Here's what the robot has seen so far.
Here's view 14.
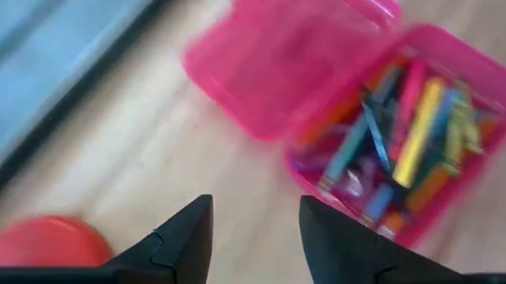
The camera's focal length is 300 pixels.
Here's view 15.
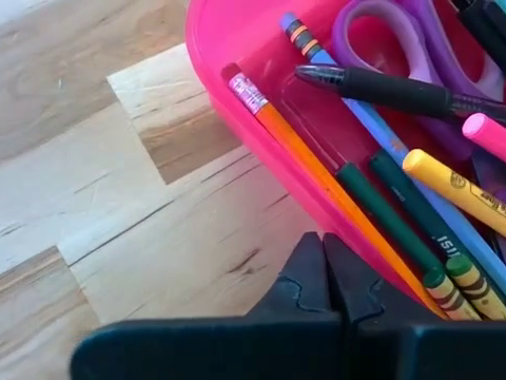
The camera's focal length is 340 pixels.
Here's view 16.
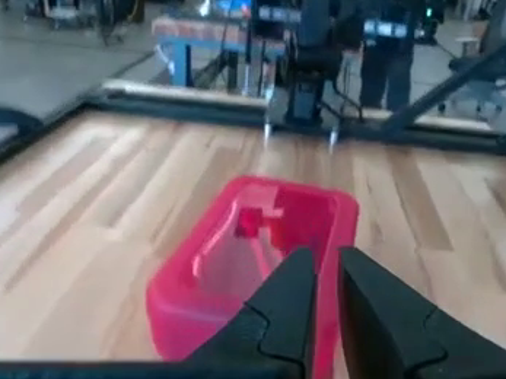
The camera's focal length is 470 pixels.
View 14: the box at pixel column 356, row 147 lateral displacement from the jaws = Right 111 millimeters
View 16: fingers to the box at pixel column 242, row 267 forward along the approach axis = 280 millimeters
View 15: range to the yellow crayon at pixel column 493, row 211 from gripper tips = 54 millimeters
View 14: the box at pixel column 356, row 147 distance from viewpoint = 296 millimeters
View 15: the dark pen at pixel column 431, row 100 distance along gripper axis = 19 millimeters
